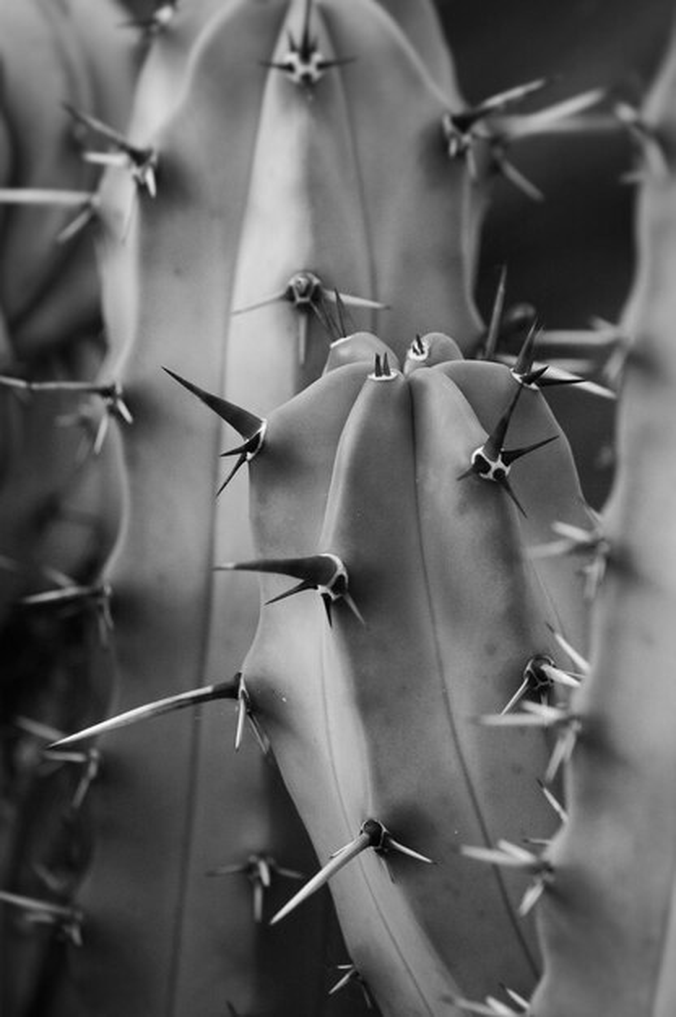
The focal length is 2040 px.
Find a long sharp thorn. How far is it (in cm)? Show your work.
Pixel: (151, 710)
Opposite edges: (49, 746), (234, 684)
Size in pixels = √((234 - 49)² + (746 - 684)²) = 195 px
Actual size ≈ 3.0 cm
Distance from the camera = focal length · actual size / size in pixels = 2040 · 3.0 / 195 = 31.4 cm
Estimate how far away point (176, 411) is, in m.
0.356
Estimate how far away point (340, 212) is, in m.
0.350
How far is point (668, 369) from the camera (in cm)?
27.3
